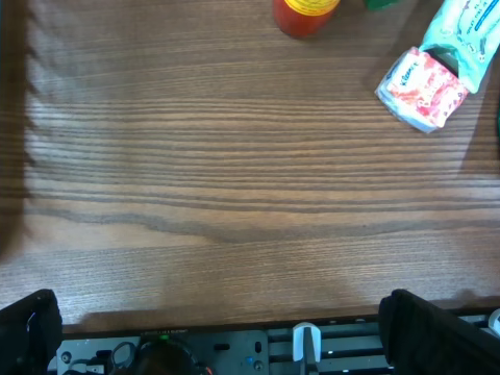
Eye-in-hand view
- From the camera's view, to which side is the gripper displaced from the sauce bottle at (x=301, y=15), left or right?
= left
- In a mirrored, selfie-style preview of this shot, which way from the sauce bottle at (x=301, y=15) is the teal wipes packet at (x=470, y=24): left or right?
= left
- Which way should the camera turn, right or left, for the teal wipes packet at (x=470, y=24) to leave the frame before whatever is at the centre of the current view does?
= left
